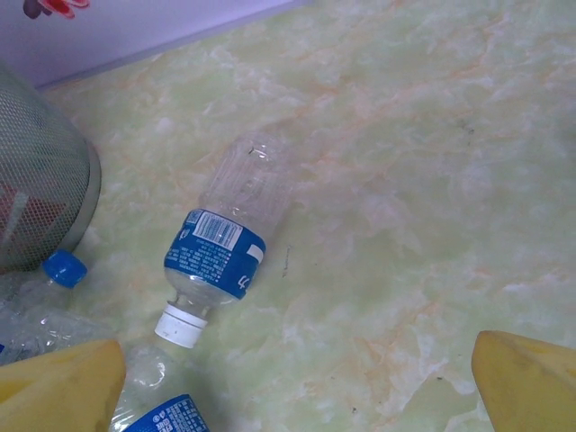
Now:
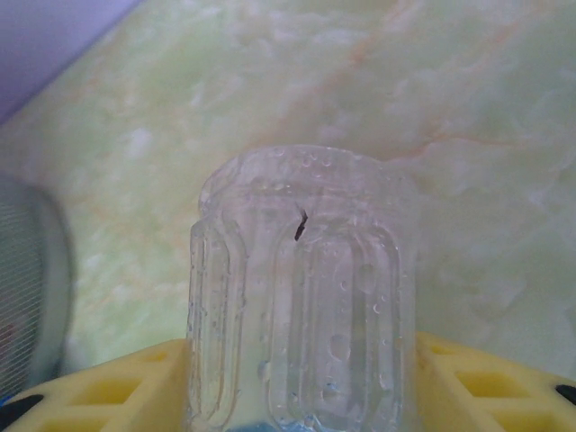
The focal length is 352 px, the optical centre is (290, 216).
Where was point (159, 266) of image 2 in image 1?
[163, 194]
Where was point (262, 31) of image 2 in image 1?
[254, 85]
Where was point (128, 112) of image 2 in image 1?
[160, 105]
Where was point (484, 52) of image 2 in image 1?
[352, 127]
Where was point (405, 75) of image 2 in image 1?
[317, 127]
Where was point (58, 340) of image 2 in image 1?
[83, 226]
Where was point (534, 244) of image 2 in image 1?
[348, 208]
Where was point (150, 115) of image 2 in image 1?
[175, 111]
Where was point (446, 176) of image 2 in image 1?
[323, 175]
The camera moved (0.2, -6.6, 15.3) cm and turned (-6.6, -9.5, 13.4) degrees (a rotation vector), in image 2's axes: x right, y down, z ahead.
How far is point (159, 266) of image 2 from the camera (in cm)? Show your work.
Same point in image 1: (163, 194)
Lens distortion: small
Corrected for the turn = (163, 194) rotated by (6.6, 9.5, -13.4) degrees = (218, 178)
Parallax in y = 178 - 266 = -88 px
Pixels from centre = 178 - 216 = -38 px
Depth = (focal length * move down - pixels from centre * move ahead) / parallax = (352 * (-6.6) - (-38) * 15.3) / (-88) = (-2323.2 - (-581.4)) / (-88) = -1741.8 / (-88) = 19.8 cm
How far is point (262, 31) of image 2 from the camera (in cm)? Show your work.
Same point in image 1: (254, 85)
Lens distortion: small
Corrected for the turn = (254, 85) rotated by (6.6, 9.5, -13.4) degrees = (276, 44)
Parallax in x = 276 - 262 = 14 px
Pixels from centre = 276 - 290 = -14 px
Depth = (focal length * move right - pixels from centre * move ahead) / parallax = (352 * 0.2 - (-14) * 15.3) / 14 = (70.4 - (-214.2)) / 14 = 284.6 / 14 = 20.3 cm
